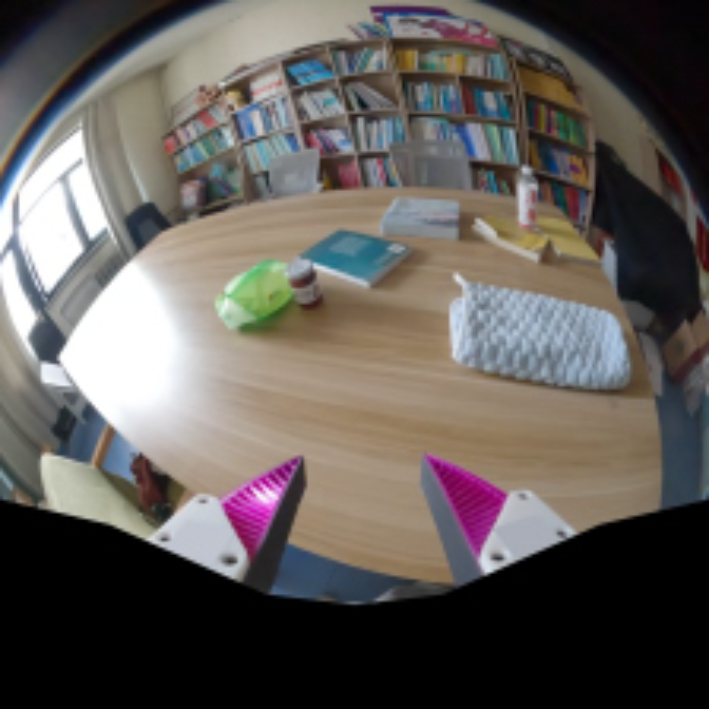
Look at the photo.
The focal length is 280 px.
How far would I have to move to get from the spot at 470,340 to the spot at 381,432 in a straight line in cm? Answer: Approximately 18.6 centimeters.
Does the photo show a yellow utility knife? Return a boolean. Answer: False
Between the bottle near 527,200 and the spot at 381,435, which is at greater depth? (Use NOT_FOUND if it's out of view.) Answer: It would be the bottle near 527,200.
Give a pixel on a blue book, and its distance along the optical axis in cm. (Use NOT_FOUND if it's out of view.) Answer: 356,257, 63.6 centimeters
How far away does the small dark jar sit from the point where this was shot in cm? (Use NOT_FOUND if it's out of view.) Answer: Its depth is about 51.7 centimeters.
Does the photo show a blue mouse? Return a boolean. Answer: False
